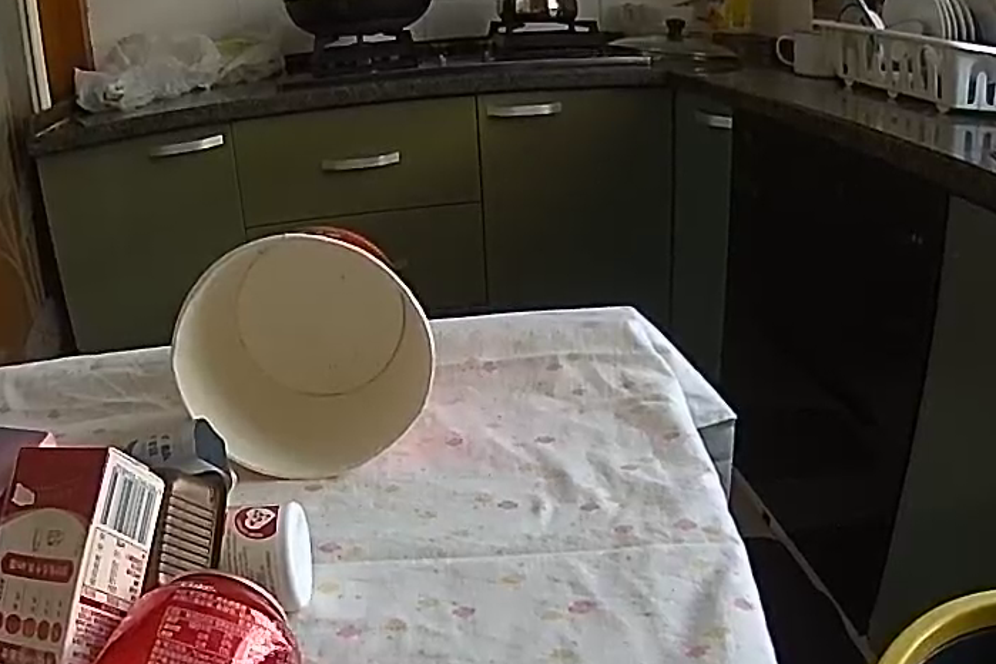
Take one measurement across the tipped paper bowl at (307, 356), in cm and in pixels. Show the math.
True span ≈ 13.4 cm
Opposite edges: (217, 260), (387, 448)
Span in the image = √((387 - 217)² + (448 - 260)²) = 253 px
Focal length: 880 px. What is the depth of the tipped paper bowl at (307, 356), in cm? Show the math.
Depth = focal length × true span / span in the image = 880 × 13.4 / 253 = 46.6 cm
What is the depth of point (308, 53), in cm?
187.1
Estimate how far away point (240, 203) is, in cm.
161.0
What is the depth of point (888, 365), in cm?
103.1
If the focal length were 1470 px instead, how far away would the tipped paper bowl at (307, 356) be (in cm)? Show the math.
Depth = focal length × true span / span in the image = 1470 × 13.4 / 253 = 77.9 cm
